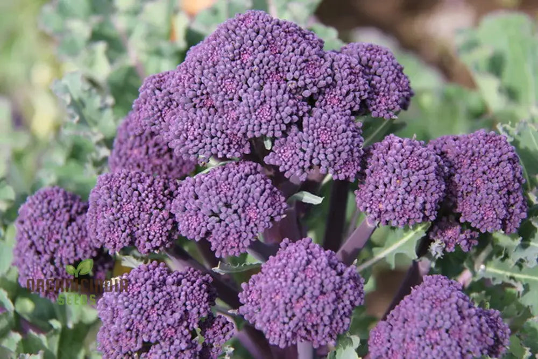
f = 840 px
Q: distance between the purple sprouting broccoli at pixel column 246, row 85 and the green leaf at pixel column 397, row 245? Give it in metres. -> Measured point to point, the purple sprouting broccoli at pixel column 246, row 85 and the green leaf at pixel column 397, row 245 are 0.071 m apart.
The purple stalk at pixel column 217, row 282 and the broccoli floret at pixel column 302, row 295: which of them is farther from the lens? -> Between the purple stalk at pixel column 217, row 282 and the broccoli floret at pixel column 302, row 295, the greater distance from the camera belongs to the purple stalk.
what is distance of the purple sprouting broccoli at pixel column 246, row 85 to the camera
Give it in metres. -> The distance from the camera to the purple sprouting broccoli at pixel column 246, row 85 comes out to 0.235 m.
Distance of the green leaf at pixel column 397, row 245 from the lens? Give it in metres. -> From the viewpoint of this photo, the green leaf at pixel column 397, row 245 is 0.262 m away.
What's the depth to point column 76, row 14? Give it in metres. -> The range from the camera to point column 76, row 14 is 0.346 m.
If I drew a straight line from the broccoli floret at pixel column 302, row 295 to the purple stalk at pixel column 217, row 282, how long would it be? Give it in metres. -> Measured point to point, the broccoli floret at pixel column 302, row 295 and the purple stalk at pixel column 217, row 282 are 0.044 m apart.
